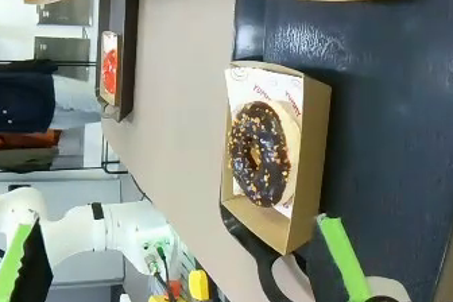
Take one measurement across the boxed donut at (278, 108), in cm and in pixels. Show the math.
Physical span ~ 15.2 cm
Edge pixels: (271, 246), (278, 65)
Apparent span = sqrt((278 - 271)**2 + (246 - 65)**2) = 181 px
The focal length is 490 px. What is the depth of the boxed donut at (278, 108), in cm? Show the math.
Depth = focal length * physical span / apparent span = 490 * 15.2 / 181 = 41.1 cm
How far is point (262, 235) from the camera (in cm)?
40.8
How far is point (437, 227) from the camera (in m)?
0.260
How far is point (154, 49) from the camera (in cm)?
83.3
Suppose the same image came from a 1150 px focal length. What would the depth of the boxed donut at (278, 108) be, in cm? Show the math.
Depth = focal length * physical span / apparent span = 1150 * 15.2 / 181 = 96.6 cm
